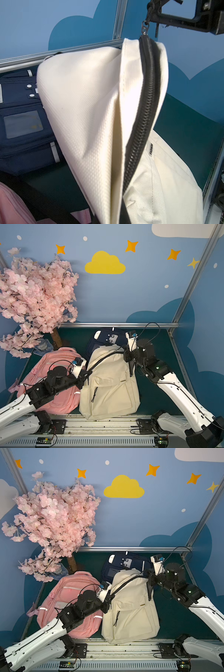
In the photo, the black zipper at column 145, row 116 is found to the right of the gripper.
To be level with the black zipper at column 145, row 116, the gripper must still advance 13 mm.
